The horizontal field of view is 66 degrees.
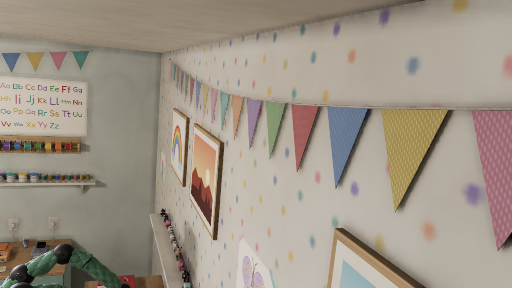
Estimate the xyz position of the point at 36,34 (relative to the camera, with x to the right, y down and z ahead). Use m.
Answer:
(-1.247, -0.622, 2.236)

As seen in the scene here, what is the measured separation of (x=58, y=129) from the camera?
10.467ft

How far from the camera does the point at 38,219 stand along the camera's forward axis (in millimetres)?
3281

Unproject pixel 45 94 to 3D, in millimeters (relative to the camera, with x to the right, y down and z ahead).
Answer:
(-1664, -391, 3111)

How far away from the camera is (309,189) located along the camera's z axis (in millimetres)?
820

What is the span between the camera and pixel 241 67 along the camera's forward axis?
4.171ft

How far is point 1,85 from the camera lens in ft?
9.840

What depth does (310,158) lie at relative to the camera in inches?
32.25

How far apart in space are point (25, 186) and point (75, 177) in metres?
0.386

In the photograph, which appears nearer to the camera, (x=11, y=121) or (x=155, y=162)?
(x=11, y=121)

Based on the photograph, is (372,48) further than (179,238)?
No

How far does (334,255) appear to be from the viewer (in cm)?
69.0

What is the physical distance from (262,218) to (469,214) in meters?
0.664

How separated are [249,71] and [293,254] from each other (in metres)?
0.573

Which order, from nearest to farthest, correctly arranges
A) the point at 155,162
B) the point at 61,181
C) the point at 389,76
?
the point at 389,76 < the point at 61,181 < the point at 155,162

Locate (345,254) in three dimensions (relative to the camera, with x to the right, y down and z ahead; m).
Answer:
(0.150, 0.185, 0.658)

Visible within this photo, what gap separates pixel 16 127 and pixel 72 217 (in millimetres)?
866

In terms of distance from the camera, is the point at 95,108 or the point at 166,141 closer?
the point at 166,141

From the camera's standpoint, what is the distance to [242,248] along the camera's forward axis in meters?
1.217

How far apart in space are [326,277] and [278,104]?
0.421 meters

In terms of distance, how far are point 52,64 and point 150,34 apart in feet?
6.553

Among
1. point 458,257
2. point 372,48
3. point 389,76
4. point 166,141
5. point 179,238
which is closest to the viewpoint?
point 458,257

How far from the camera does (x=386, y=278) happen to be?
0.560 metres
